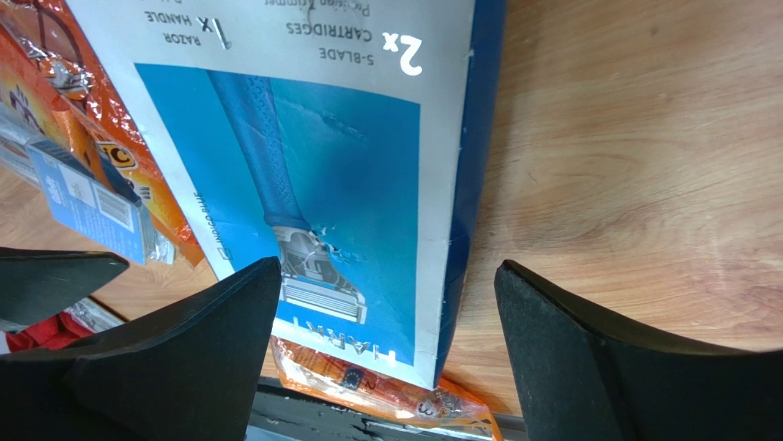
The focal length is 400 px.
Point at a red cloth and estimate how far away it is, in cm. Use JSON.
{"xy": [58, 331], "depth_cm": 57.2}
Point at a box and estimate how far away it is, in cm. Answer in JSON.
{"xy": [308, 103], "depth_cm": 10.5}
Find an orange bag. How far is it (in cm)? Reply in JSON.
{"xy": [316, 374], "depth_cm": 25.5}
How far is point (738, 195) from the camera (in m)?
0.11
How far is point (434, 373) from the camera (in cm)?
18.3
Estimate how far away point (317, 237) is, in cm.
14.4
